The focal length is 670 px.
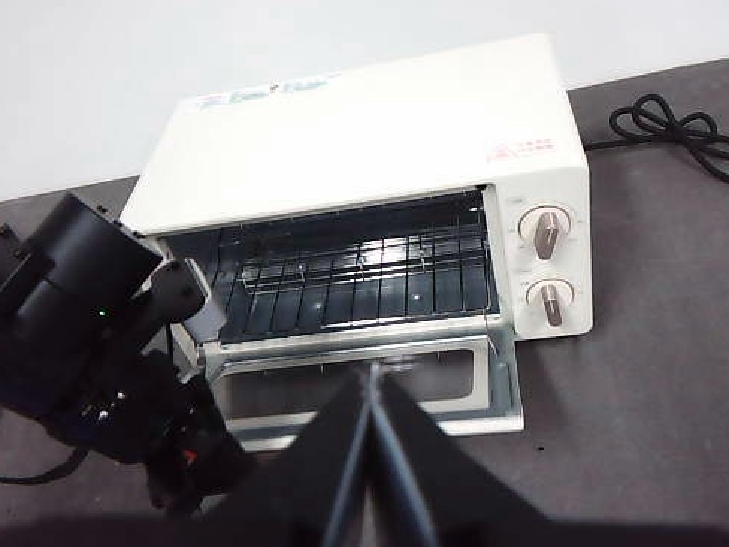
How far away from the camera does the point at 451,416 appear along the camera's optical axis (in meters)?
0.571

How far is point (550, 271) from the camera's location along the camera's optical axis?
0.523 metres

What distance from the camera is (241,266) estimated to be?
70.2cm

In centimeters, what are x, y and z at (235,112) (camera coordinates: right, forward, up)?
(-11.9, 62.1, 14.9)

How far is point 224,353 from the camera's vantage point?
622 millimetres

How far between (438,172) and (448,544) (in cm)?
43.1

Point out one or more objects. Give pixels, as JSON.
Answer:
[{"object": "wire rack", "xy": [351, 275]}]

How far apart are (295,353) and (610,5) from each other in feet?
1.928

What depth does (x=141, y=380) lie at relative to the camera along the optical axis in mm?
392

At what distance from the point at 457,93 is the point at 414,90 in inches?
1.61

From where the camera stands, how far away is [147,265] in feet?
1.267

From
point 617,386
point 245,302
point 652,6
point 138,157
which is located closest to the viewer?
point 617,386

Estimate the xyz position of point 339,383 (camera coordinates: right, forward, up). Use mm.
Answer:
(-22, 617, -100)

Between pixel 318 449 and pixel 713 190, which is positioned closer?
pixel 318 449

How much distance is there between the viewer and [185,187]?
0.549m

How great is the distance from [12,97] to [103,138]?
12.2 cm

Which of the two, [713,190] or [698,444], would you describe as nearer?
[698,444]

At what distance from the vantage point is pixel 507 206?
0.484 meters
